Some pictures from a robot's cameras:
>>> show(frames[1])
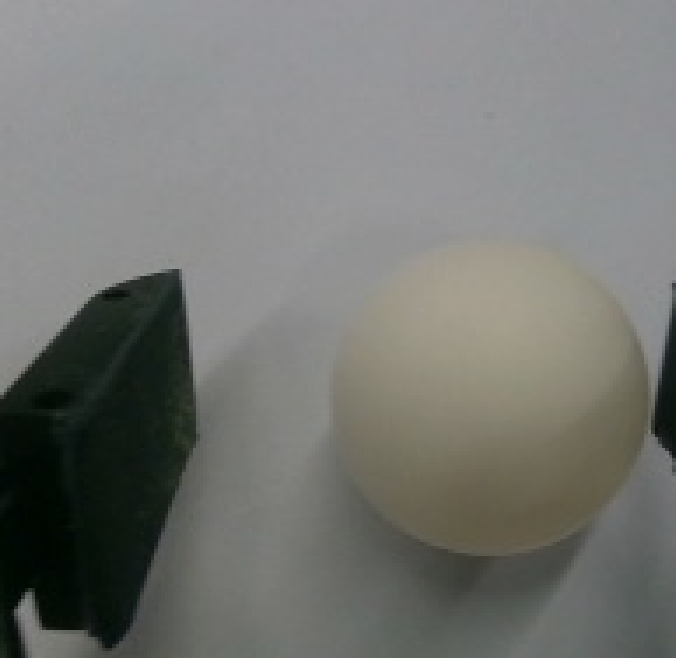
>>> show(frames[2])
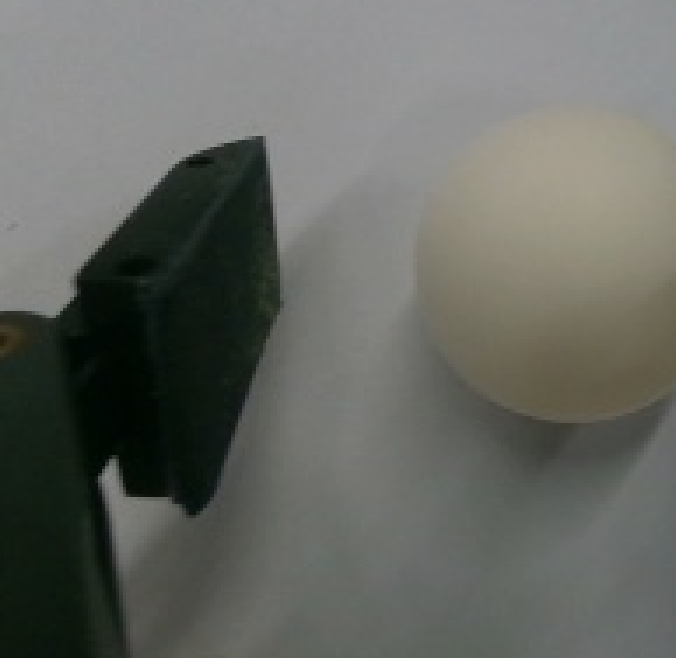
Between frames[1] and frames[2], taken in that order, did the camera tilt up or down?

down

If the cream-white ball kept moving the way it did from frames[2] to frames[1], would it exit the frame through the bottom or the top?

the bottom

